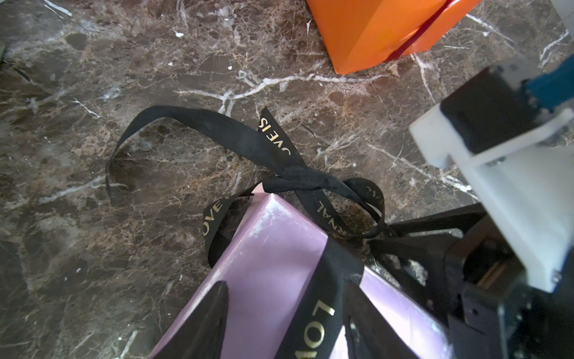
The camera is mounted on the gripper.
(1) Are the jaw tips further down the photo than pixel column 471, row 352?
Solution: no
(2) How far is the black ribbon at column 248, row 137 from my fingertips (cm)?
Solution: 12.8 cm
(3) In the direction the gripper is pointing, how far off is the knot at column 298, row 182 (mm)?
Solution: 100 mm
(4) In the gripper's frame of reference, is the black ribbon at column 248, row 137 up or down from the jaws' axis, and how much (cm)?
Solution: 3.7 cm up
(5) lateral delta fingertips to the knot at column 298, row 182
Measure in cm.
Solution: 1.3 cm right
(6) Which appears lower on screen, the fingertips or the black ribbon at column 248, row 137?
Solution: the fingertips
